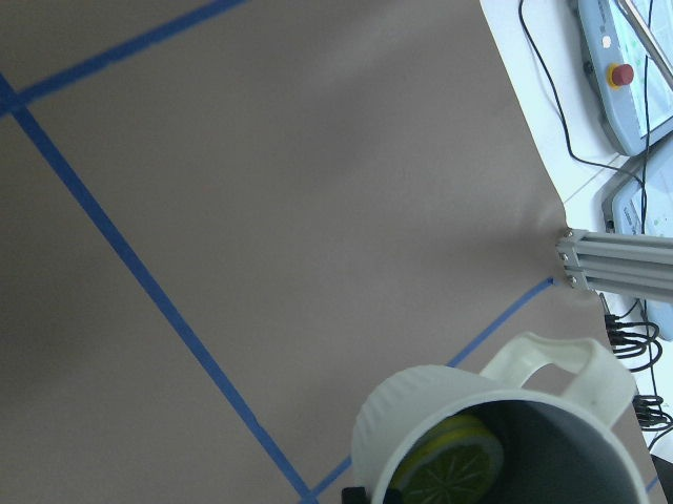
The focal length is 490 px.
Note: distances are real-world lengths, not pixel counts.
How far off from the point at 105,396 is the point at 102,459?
48 mm

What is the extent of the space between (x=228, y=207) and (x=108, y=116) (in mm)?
105

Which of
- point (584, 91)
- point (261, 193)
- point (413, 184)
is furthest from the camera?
point (584, 91)

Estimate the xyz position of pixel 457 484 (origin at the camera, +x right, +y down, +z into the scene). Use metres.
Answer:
(0.054, 0.102, 0.217)

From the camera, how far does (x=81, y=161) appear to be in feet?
1.108

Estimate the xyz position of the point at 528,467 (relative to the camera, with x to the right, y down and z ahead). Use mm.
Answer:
(89, 99, 227)

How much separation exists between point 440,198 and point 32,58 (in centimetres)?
34.8

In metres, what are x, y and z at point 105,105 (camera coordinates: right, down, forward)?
(-0.162, -0.105, 0.341)

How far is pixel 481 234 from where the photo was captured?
0.505 metres

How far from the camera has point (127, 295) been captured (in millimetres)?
359

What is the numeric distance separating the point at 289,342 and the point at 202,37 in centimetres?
25.3

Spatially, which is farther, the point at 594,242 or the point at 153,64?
the point at 594,242

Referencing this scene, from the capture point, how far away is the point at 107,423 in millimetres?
361

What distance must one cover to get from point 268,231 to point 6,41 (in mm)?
216

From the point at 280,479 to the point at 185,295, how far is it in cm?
18.7

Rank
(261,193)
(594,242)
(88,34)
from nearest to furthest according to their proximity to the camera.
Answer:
(88,34)
(261,193)
(594,242)

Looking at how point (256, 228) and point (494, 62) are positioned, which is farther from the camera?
point (494, 62)

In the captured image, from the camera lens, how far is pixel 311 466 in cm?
44.4

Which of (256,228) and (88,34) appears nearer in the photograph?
(88,34)

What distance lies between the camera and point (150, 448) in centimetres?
37.7

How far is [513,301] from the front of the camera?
53.5cm

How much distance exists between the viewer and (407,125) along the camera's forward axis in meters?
0.452

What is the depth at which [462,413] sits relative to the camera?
8.63 inches
